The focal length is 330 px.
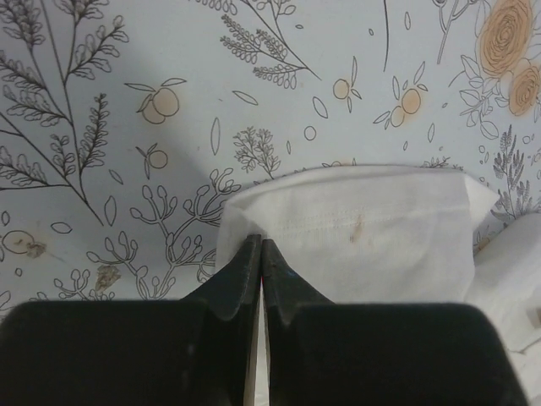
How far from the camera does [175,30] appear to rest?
0.355 feet

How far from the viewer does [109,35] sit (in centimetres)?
10.2

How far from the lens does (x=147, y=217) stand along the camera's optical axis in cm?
12.8

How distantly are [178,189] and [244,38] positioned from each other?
0.198ft

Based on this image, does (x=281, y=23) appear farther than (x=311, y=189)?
No

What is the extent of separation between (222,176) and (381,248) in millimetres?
100

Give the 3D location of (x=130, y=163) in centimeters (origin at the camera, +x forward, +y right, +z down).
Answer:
(11.8, -4.8, -1.5)

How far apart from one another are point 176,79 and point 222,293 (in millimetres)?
75

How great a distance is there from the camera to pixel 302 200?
153 mm

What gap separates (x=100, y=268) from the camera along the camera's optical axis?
5.03 inches

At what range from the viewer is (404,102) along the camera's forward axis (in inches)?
6.22

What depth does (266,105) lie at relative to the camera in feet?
0.43

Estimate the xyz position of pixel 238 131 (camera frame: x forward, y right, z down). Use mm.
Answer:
(130, -10, -29)

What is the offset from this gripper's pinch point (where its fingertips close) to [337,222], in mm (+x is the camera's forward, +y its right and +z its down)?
(15, 38, -10)

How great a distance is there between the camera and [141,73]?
0.11 metres

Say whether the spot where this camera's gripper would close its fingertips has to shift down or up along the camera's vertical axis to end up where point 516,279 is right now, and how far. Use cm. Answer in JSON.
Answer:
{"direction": "down", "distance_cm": 3.3}

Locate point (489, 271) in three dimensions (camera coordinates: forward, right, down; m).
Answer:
(0.227, 0.156, 0.046)

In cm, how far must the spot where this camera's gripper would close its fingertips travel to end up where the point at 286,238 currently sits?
1.4

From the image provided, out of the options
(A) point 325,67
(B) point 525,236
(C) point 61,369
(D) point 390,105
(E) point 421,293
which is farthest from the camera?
(B) point 525,236

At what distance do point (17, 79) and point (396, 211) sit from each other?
0.17 meters

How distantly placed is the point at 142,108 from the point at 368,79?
9.6 centimetres

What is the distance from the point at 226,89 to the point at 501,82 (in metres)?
0.16

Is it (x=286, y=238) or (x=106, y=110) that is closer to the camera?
(x=106, y=110)

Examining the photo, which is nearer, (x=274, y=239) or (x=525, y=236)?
(x=274, y=239)

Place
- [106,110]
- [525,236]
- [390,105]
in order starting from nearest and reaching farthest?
[106,110]
[390,105]
[525,236]

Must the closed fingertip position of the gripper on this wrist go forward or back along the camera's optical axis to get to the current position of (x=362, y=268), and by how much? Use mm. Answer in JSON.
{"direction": "forward", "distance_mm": 31}

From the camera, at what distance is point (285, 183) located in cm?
14.7
